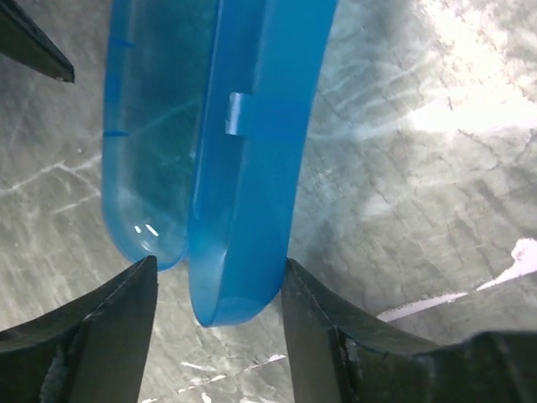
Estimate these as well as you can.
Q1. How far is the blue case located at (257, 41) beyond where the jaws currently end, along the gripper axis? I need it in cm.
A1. 2.2 centimeters

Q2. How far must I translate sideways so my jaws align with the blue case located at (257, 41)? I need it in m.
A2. right 0.012 meters

